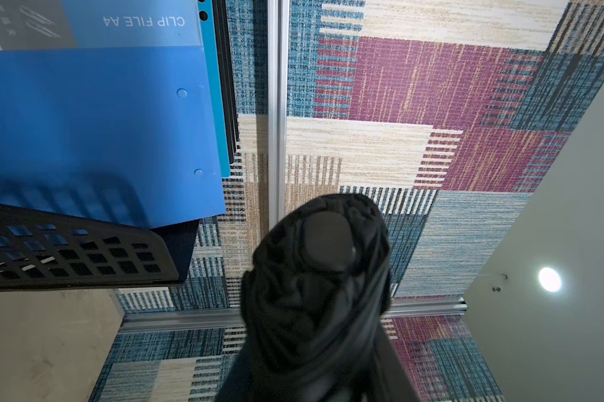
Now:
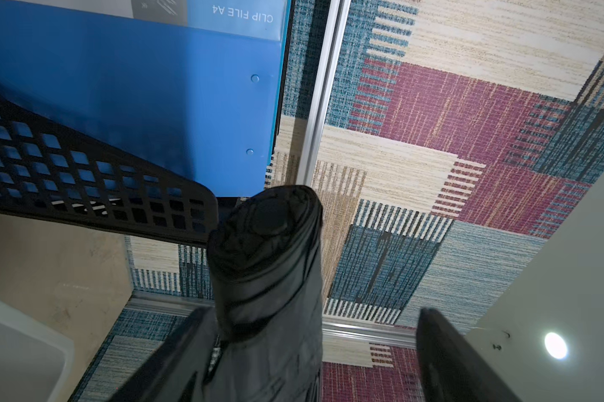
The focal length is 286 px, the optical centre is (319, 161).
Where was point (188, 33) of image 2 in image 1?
[84, 55]
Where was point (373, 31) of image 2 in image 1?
[323, 7]
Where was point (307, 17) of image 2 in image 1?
[246, 2]
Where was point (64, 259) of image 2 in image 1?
[31, 309]
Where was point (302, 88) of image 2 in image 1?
[257, 82]
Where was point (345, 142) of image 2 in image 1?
[314, 132]
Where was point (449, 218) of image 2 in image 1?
[433, 189]
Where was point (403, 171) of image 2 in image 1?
[379, 150]
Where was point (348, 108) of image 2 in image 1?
[310, 95]
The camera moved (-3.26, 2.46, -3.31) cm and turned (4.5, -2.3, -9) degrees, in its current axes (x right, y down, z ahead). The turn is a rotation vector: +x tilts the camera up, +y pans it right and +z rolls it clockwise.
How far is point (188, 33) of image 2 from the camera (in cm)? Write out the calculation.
Match in image 1: (84, 55)
Lens distortion: small, but non-square pixels can throw off triangulation
Estimated depth ≈ 23.6 cm
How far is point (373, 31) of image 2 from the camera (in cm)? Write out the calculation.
Match in image 1: (323, 7)
Lens distortion: small, but non-square pixels can throw off triangulation
Estimated depth ≈ 43.8 cm
